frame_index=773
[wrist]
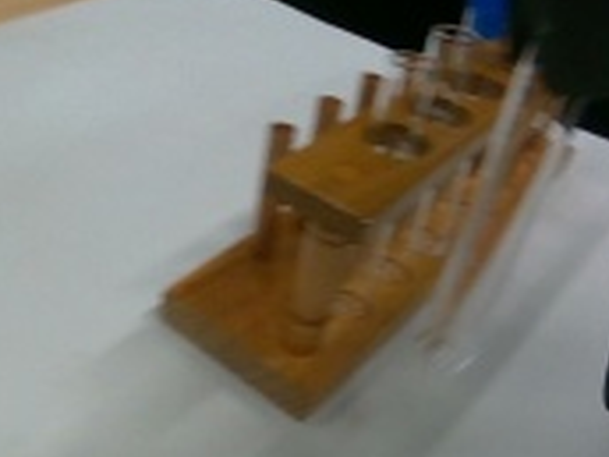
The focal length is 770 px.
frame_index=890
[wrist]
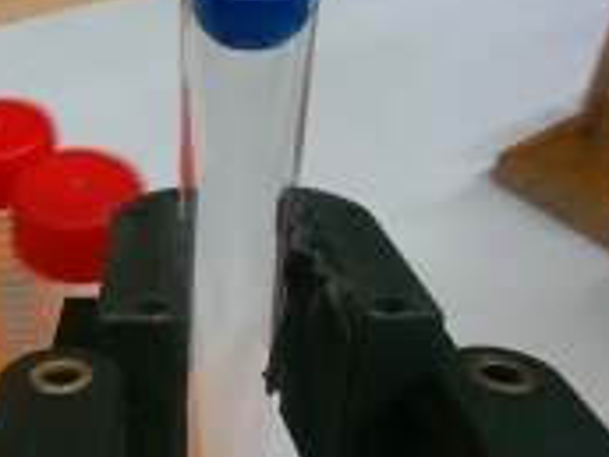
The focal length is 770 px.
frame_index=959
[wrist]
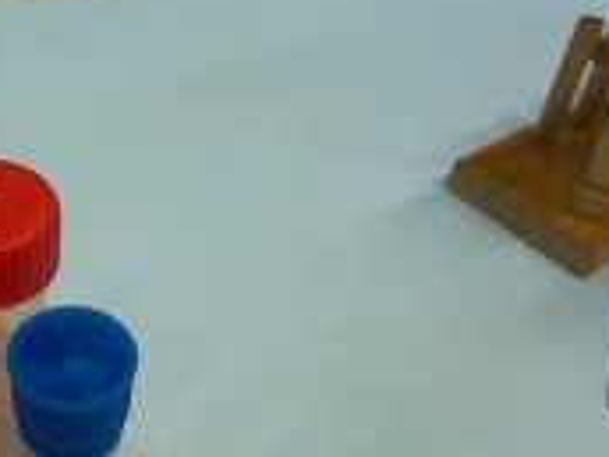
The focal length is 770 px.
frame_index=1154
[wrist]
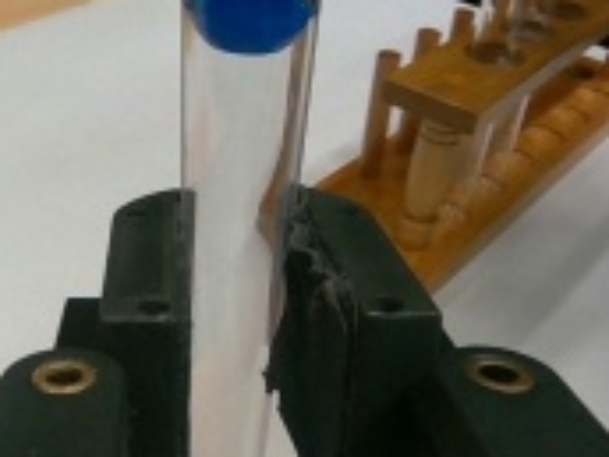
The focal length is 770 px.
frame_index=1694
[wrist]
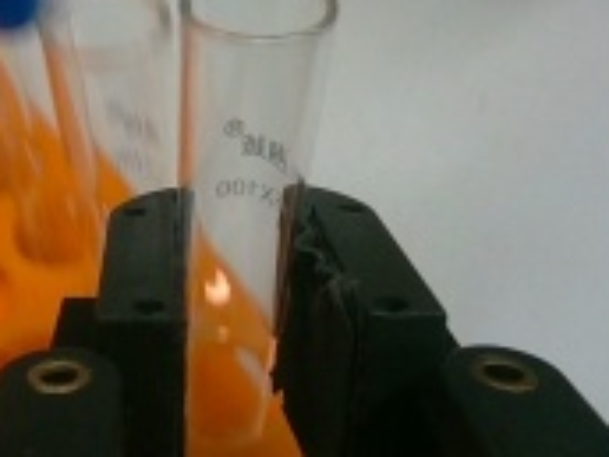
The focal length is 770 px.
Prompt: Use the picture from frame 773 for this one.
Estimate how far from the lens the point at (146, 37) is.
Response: 48.0 cm

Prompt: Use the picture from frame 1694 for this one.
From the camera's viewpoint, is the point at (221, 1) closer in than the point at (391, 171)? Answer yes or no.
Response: yes

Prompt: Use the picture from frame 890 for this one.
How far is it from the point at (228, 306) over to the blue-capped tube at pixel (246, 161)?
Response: 1.8 cm

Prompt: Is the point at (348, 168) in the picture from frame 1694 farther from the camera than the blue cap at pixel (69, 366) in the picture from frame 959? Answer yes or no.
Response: yes

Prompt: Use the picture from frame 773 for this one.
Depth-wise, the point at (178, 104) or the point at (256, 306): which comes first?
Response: the point at (256, 306)

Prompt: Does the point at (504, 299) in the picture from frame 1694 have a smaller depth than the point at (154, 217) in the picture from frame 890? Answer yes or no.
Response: no

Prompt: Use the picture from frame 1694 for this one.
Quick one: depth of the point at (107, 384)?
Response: 6.9 cm

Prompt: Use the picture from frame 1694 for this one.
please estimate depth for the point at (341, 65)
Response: 24.9 cm

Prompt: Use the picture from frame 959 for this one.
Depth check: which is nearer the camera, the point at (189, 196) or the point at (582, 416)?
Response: the point at (582, 416)

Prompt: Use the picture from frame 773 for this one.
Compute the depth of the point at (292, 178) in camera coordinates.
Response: 22.4 cm

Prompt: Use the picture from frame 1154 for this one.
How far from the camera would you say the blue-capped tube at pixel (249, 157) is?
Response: 7.4 cm

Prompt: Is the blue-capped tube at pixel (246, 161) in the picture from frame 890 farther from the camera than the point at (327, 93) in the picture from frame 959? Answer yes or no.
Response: no

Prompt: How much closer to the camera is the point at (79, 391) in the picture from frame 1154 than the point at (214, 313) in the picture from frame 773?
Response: 20.6 cm

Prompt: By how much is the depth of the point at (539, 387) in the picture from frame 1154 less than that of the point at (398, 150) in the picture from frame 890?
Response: 28.8 cm

